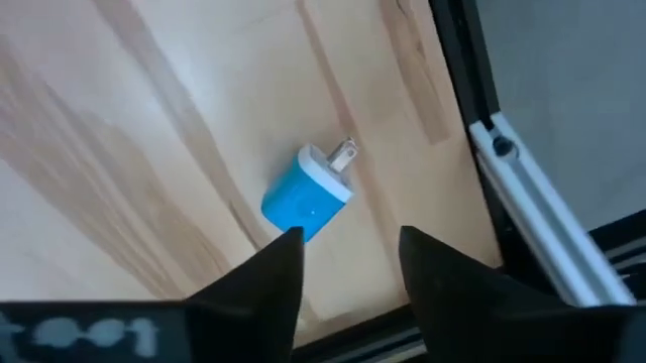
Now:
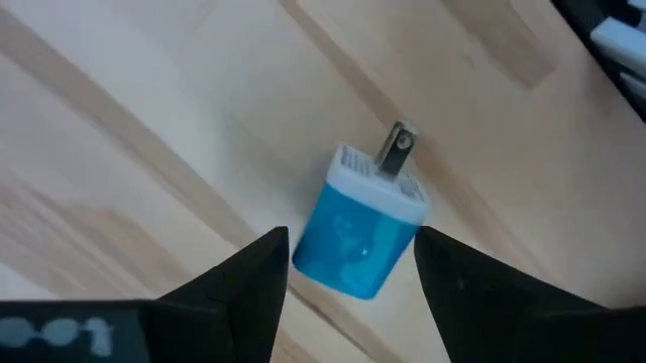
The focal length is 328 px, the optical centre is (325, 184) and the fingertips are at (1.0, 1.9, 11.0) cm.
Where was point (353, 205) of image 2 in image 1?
[312, 183]
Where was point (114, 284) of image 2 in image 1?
[100, 195]
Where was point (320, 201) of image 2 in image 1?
[289, 173]
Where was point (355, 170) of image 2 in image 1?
[316, 162]
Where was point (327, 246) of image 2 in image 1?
[288, 204]
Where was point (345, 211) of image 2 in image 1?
[306, 185]
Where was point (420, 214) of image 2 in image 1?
[349, 197]
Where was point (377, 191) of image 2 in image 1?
[327, 177]
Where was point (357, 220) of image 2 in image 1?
[312, 192]
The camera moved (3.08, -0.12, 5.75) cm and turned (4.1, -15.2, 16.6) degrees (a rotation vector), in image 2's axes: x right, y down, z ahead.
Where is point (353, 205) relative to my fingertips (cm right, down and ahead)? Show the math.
Match in image 1: (312, 183)
Lens distortion: small
With the camera's turn undone = (312, 183) rotated by (-4.1, 15.2, -16.6) degrees = (403, 198)
Disparity in x = 403 - 353 = 50 px
Pixels from centre = 403 - 325 = 78 px
Depth = (focal length × move right - pixels from centre × move ahead) / disparity = (328 × 3.08 - 78 × 5.75) / 50 = (1010.24 - 448.5) / 50 = 561.74 / 50 = 11.2 cm
Right of the camera = (x - centre x) × depth / focal length = (353 - 325) × 11.2 / 328 = 1.0 cm
Down from the camera = (y - centre y) × depth / focal length = (205 - 184) × 11.2 / 328 = 0.7 cm
Offset = (right, down, depth) - fingertips = (1.0, 0.7, 11.2) - (1.0, 1.9, 11.0) = (0.0, -1.2, 0.2) cm
Would the fingertips close on that exact spot? maybe
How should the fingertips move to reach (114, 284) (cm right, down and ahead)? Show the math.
Match in image 1: (100, 195)
Lens distortion: small
With the camera's turn undone = (100, 195) rotated by (-4.1, 15.2, -16.6) degrees = (222, 261)
Disparity in x = 222 - 114 = 108 px
Pixels from centre = 222 - 325 = -103 px
Depth = (focal length × move right - pixels from centre × move ahead) / disparity = (328 × 3.08 - (-103) × 5.75) / 108 = (1010.24 - (-592.25)) / 108 = 1602.49 / 108 = 14.8 cm
Right of the camera = (x - centre x) × depth / focal length = (114 - 325) × 14.8 / 328 = -9.5 cm
Down from the camera = (y - centre y) × depth / focal length = (284 - 184) × 14.8 / 328 = 4.5 cm
Offset = (right, down, depth) - fingertips = (-9.5, 4.5, 14.8) - (1.0, 1.9, 11.0) = (-10.5, 2.6, 3.8) cm
Would the fingertips close on that exact spot? no
